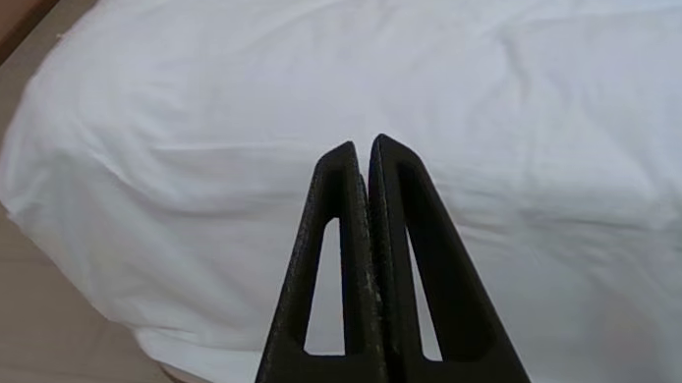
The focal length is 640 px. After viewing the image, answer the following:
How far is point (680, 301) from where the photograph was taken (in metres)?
0.454

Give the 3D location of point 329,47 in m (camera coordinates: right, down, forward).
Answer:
(-0.010, -0.110, 0.493)

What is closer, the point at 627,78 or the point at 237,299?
the point at 627,78

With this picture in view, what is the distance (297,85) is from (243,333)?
0.225 metres

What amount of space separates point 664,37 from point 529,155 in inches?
6.29

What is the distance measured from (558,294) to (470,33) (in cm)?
20.7

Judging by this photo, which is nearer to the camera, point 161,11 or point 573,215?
point 573,215

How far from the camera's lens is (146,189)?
48.9 cm

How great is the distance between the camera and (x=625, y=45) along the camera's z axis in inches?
19.06

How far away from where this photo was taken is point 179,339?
0.588 metres

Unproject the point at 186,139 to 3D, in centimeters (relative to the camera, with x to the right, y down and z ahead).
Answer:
(-11.7, -3.8, 47.6)

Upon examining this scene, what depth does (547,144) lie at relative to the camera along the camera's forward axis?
43.4 centimetres

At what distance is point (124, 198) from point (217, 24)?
162mm

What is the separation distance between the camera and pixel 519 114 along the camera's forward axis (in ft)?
1.463

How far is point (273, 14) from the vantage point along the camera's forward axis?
52.9 centimetres

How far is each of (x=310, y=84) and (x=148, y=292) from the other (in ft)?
0.789

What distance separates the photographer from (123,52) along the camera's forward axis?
51.4 centimetres

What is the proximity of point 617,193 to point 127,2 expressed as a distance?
43.5 centimetres

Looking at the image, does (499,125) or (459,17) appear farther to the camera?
(459,17)

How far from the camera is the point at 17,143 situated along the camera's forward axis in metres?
0.517

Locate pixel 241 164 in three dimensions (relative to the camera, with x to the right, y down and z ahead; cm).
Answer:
(-7.4, -1.9, 46.8)
